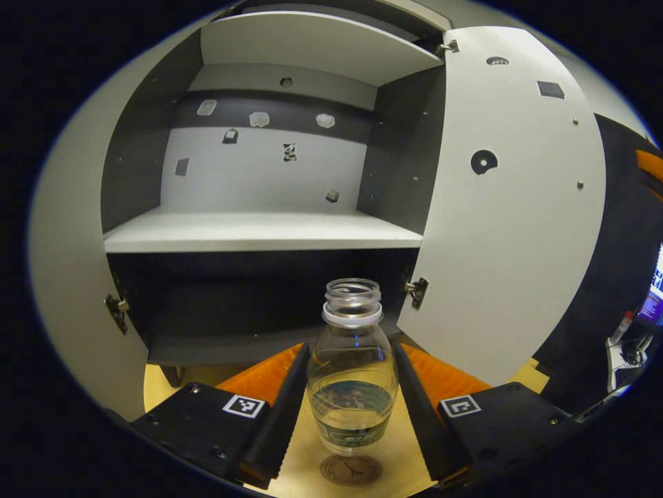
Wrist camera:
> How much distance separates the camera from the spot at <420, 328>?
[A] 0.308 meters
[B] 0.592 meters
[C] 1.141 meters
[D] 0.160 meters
A
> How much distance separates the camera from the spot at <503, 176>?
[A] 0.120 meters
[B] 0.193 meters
B
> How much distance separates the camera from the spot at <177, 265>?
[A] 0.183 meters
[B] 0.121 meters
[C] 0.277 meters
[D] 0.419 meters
D
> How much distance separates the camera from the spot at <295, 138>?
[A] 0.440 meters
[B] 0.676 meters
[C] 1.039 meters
A
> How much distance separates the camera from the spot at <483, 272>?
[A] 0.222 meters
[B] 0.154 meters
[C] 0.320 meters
A
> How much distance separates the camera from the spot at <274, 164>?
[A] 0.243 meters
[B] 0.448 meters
B
